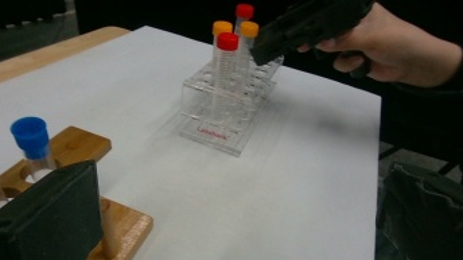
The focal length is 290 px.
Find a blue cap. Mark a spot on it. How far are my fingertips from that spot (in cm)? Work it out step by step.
Where the fingertips would meet: at (236, 181), depth ≈ 11.4 cm
Blue cap: at (30, 127), depth ≈ 15.2 cm
Ahead = object depth − fingertip depth = 15.2 − 11.4 = 3.8 cm
Right of the fingertips ≈ -10.5 cm
Down from the fingertips ≈ -2.6 cm
Distance = √(ahead² + right² + down²) = √(3.8² + (-10.5)² + (-2.6)²) = 11.5 cm
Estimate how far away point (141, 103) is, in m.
0.407
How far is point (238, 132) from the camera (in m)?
0.337
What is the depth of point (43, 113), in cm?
36.1
